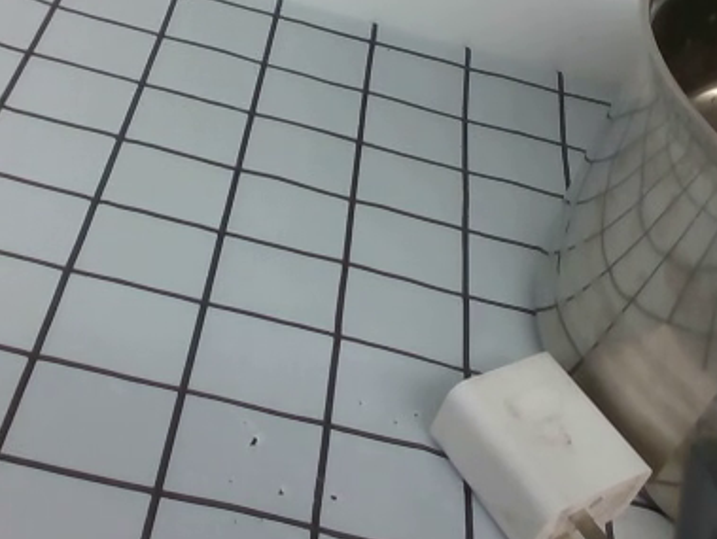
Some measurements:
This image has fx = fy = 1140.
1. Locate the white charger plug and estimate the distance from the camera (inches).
(543, 481), 16 inches
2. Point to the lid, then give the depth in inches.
I don't see any lid in this image.
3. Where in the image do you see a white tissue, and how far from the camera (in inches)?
I can't spot any white tissue.
